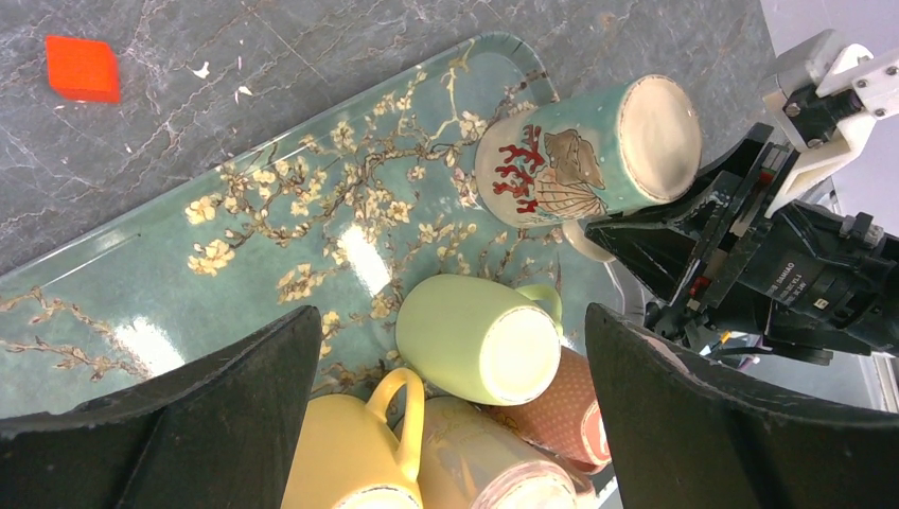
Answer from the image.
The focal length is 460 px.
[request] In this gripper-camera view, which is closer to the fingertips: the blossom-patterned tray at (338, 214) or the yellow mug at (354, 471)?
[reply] The yellow mug
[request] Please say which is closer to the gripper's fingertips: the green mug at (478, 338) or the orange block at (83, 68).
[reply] The green mug
